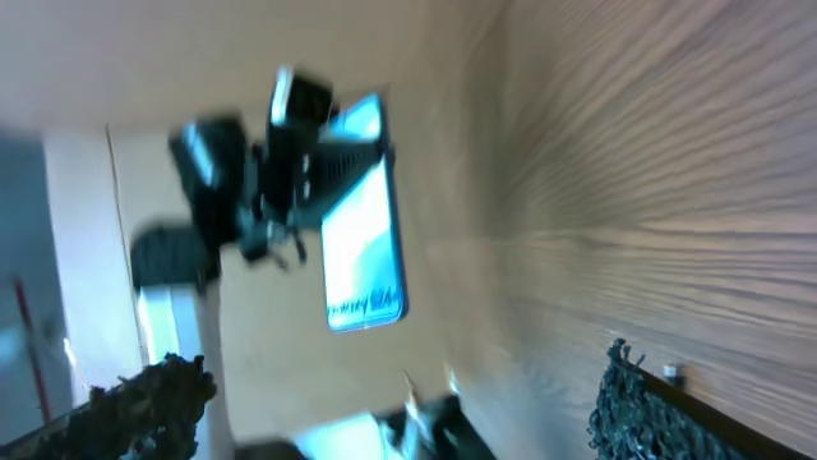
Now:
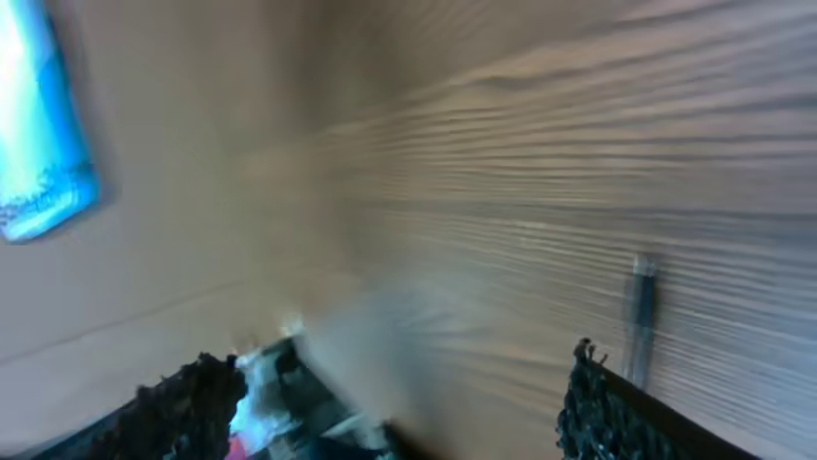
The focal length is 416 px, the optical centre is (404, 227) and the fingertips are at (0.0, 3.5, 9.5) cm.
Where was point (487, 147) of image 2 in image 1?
[581, 277]
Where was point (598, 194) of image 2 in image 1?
[645, 320]
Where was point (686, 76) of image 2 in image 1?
[679, 263]
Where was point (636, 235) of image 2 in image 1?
[668, 349]
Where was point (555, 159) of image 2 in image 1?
[620, 293]
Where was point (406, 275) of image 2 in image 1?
[540, 354]
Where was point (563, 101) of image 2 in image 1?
[618, 260]
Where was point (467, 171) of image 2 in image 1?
[572, 289]
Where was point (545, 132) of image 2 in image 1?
[612, 276]
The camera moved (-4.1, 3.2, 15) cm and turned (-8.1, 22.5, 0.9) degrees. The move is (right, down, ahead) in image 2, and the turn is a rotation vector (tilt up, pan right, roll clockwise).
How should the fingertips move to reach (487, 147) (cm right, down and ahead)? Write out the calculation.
Match in image 1: (581, 277)
Lens distortion: small
Without the rotation = (581, 277) rotated by (8.1, -22.5, -0.9) degrees = (407, 214)
Parallax in x = 407 - 487 = -80 px
Pixels from centre = 407 - 404 = 3 px
Depth = (focal length × move right - pixels from centre × move ahead) / parallax = (416 × (-4.1) - 3 × 15) / (-80) = (-1705.6 - 45) / (-80) = -1750.6 / (-80) = 21.9 cm
Right of the camera = (x - centre x) × depth / focal length = (487 - 404) × 21.9 / 416 = 4.4 cm
Down from the camera = (y - centre y) × depth / focal length = (147 - 227) × 21.9 / 416 = -4.2 cm
Offset = (right, down, depth) - fingertips = (4.4, -4.2, 21.9) - (0.0, 3.5, 9.5) = (4.4, -7.7, 12.4) cm
Between the fingers? no
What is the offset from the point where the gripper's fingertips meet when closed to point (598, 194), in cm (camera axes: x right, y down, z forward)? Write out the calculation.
Match in image 1: (645, 320)
Lens distortion: small
Without the rotation = (645, 320) rotated by (8.1, -22.5, -0.9) degrees = (458, 249)
Parallax in x = 458 - 598 = -140 px
Pixels from centre = 458 - 404 = 54 px
Depth = (focal length × move right - pixels from centre × move ahead) / parallax = (416 × (-4.1) - 54 × 15) / (-140) = (-1705.6 - 810) / (-140) = -2515.6 / (-140) = 18.0 cm
Right of the camera = (x - centre x) × depth / focal length = (598 - 404) × 18.0 / 416 = 8.4 cm
Down from the camera = (y - centre y) × depth / focal length = (194 - 227) × 18.0 / 416 = -1.4 cm
Offset = (right, down, depth) - fingertips = (8.4, -1.4, 18.0) - (0.0, 3.5, 9.5) = (8.4, -4.9, 8.5) cm
Between the fingers? no
